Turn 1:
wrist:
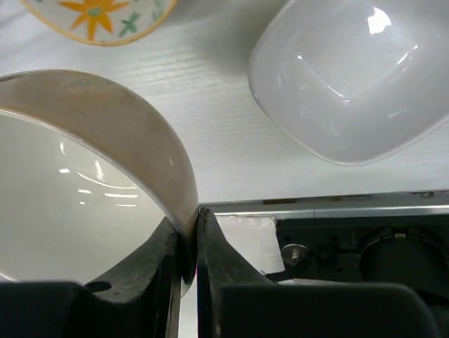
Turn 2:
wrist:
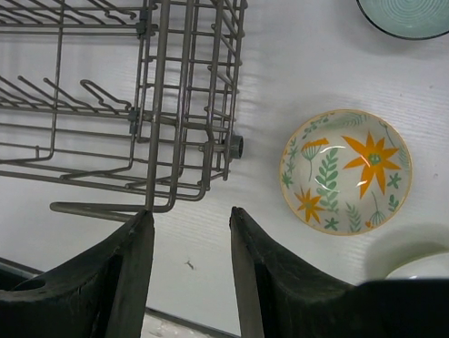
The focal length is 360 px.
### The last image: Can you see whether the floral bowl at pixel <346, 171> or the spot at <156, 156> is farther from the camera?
floral bowl at pixel <346, 171>

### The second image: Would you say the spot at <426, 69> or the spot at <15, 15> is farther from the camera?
spot at <15, 15>

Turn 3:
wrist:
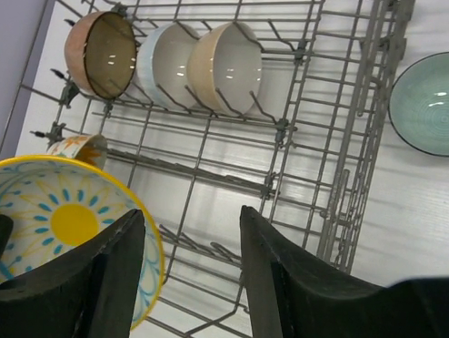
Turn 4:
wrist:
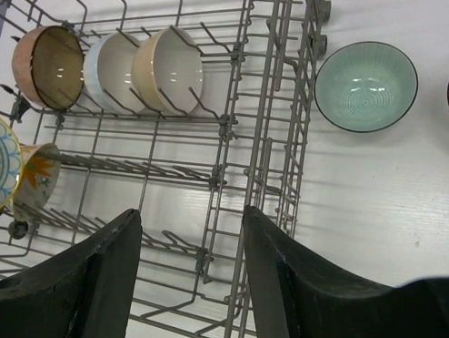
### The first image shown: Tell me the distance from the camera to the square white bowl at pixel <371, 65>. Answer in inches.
8.8

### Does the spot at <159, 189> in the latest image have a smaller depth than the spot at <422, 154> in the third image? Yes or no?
no

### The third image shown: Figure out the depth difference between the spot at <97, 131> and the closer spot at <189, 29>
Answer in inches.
4.4

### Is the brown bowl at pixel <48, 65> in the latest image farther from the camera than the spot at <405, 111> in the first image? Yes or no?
yes

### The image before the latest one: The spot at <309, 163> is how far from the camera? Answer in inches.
18.5

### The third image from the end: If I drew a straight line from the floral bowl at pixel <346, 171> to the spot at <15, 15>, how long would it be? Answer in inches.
18.1

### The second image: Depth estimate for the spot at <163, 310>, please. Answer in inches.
18.1

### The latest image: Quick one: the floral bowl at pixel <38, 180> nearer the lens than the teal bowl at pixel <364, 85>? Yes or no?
no

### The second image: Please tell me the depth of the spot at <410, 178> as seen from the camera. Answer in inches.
13.2

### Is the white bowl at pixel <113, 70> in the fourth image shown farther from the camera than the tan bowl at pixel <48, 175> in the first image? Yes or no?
yes

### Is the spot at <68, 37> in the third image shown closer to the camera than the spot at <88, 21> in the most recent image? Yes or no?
yes

